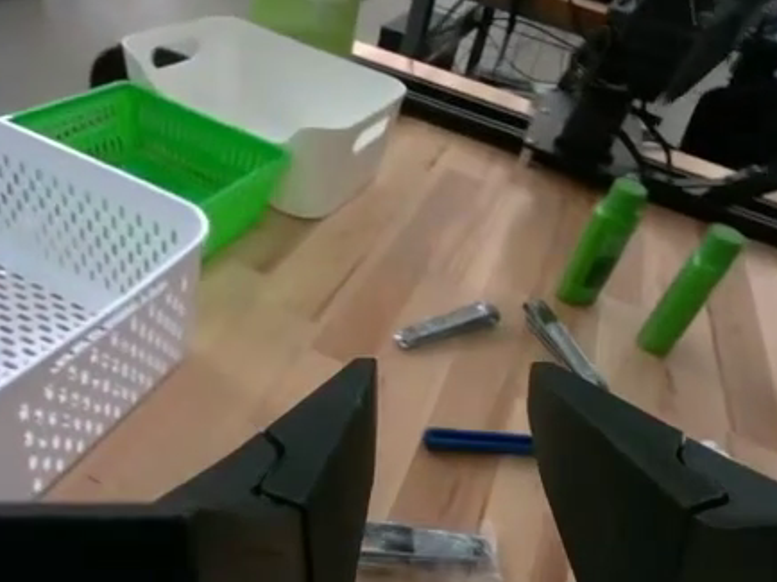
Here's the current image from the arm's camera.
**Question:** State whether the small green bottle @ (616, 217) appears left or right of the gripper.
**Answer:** For the small green bottle @ (616, 217), it's right.

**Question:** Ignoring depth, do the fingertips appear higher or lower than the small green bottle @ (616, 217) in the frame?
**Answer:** In the frame, the fingertips appear lower than the small green bottle @ (616, 217).

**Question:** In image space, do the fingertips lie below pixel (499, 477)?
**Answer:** No.

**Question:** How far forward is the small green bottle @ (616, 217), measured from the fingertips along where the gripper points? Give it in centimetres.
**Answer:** Still 29.5cm.

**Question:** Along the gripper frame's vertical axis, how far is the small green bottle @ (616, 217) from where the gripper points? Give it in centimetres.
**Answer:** Shift 3.0cm down.

